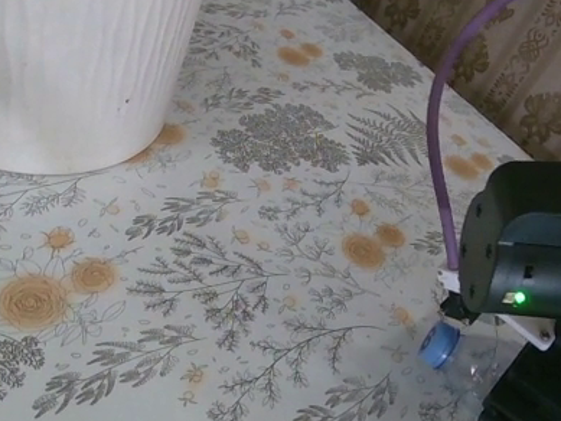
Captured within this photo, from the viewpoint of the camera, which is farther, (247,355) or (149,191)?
(149,191)

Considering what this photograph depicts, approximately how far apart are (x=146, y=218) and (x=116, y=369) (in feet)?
0.426

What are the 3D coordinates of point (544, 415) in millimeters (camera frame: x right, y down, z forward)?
(148, 115, 303)

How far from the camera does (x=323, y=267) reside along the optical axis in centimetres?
45.0

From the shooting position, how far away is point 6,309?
340 mm

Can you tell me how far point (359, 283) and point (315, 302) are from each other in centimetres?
5.0

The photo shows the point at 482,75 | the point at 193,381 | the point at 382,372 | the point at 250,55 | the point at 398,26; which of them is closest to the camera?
the point at 193,381

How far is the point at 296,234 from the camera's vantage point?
0.468 m

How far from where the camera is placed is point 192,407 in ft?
1.087

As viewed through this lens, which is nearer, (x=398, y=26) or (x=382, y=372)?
(x=382, y=372)

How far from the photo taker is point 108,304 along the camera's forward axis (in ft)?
1.195

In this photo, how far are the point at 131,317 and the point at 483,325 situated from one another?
28.6 cm

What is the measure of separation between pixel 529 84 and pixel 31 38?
642mm

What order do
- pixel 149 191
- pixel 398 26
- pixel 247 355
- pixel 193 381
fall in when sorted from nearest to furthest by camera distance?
pixel 193 381, pixel 247 355, pixel 149 191, pixel 398 26

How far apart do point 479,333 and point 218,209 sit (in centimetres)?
23.6

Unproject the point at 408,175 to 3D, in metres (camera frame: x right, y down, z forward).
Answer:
(0.133, -0.036, 0.585)

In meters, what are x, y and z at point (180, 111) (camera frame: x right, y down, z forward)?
(-0.094, -0.092, 0.538)

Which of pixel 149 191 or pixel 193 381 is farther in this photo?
pixel 149 191

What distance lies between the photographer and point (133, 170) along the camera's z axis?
0.459 meters

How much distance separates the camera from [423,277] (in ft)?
1.571

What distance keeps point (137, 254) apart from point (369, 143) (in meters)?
0.301

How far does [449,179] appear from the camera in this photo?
0.603 m

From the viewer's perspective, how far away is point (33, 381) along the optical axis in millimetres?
313
